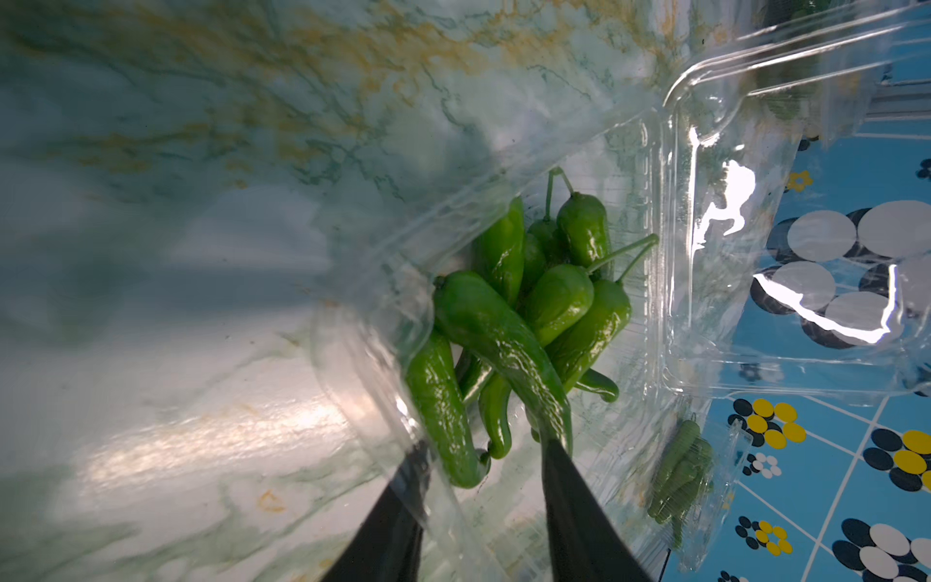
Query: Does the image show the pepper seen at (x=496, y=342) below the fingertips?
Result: No.
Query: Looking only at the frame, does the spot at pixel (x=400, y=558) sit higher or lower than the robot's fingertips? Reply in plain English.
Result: In the frame, the spot at pixel (x=400, y=558) appears lower than the robot's fingertips.
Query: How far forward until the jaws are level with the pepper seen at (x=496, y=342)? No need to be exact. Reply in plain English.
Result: The pepper seen at (x=496, y=342): 3 centimetres.
